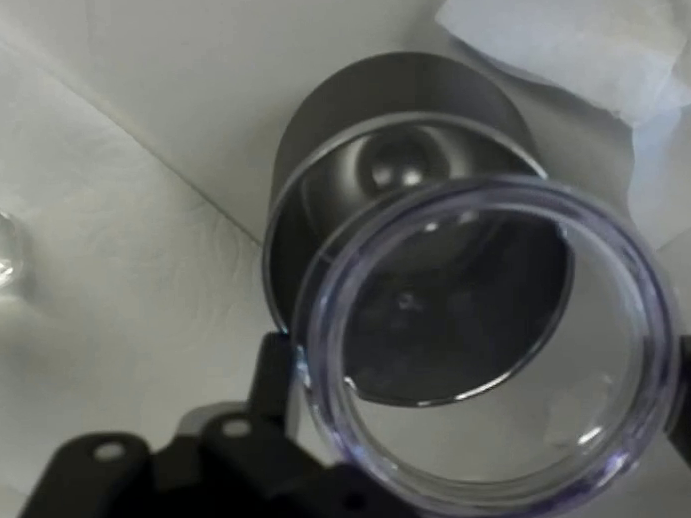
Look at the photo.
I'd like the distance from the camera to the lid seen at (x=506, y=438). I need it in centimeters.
About 33.5 cm
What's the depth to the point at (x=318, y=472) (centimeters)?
About 9.9 cm
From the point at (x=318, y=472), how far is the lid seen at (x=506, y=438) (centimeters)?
About 25.4 cm
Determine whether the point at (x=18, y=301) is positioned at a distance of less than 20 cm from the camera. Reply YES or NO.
NO
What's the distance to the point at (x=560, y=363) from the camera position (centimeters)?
About 31.8 cm
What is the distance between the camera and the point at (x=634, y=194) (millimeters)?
About 283 mm
